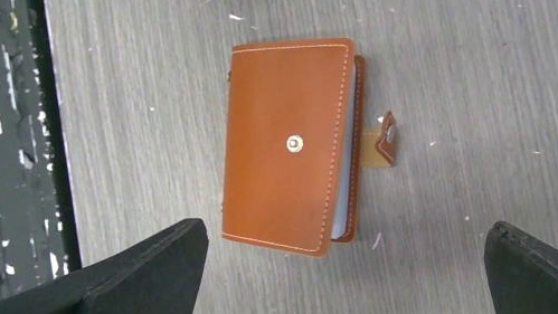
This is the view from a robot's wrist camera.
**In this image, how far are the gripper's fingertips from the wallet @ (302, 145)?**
It's 89 millimeters.

